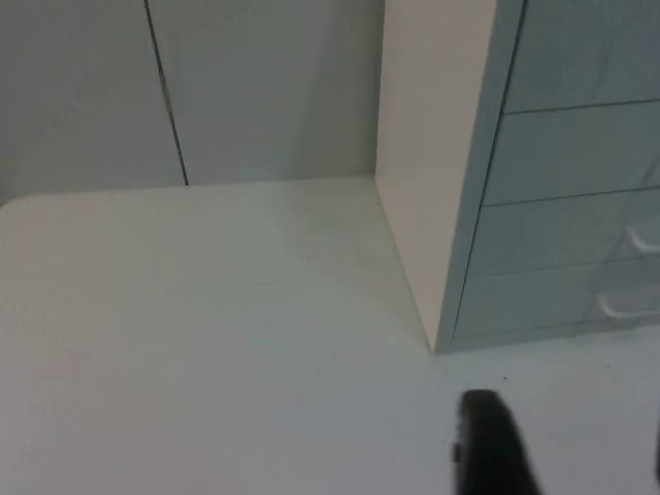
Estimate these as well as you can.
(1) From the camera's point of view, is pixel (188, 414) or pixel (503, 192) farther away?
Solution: Between pixel (503, 192) and pixel (188, 414), the one lying at greater depth is pixel (188, 414).
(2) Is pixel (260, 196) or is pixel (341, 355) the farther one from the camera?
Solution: Looking at pixel (260, 196) and pixel (341, 355), the one further back is pixel (260, 196).
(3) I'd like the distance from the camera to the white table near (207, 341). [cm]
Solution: From the lens, the white table near (207, 341) is about 57.4 cm away.
